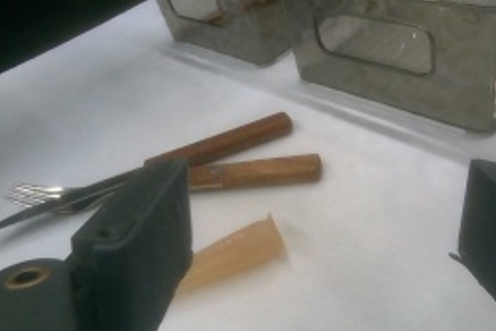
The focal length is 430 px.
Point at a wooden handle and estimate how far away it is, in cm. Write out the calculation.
Position in the image: (250, 247)
Opposite edges: (219, 240), (233, 273)
Span in the image = √((233 - 219)² + (273 - 240)²) = 36 px
Real span ≈ 1.7 cm
Distance from the camera = focal length · real span / span in the image = 430 · 1.7 / 36 = 20.3 cm
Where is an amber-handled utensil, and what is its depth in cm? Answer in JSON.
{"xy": [268, 129], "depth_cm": 27.6}
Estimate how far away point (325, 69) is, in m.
0.297
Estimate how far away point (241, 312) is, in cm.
19.3
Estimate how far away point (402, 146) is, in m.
0.249
